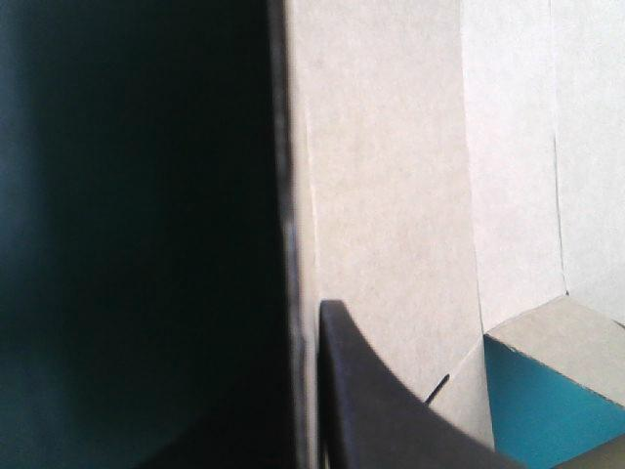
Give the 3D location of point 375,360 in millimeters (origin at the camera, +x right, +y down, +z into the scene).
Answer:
(12, 27, 88)

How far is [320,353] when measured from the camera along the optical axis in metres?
0.10

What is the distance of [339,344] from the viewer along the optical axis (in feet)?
0.30

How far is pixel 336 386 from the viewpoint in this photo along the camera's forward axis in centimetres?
8.0

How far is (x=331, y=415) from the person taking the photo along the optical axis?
79mm

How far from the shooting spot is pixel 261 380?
0.08m

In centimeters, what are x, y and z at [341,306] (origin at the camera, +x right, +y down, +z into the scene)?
(0.8, 2.2, 11.2)

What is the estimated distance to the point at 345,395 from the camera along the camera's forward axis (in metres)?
0.08

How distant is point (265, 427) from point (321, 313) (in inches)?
1.64

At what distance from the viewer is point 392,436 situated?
64mm

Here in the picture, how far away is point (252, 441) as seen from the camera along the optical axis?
6.4 cm

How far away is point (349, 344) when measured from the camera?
0.09 metres

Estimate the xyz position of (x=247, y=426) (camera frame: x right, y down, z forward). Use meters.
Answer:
(-0.008, 0.030, 0.068)
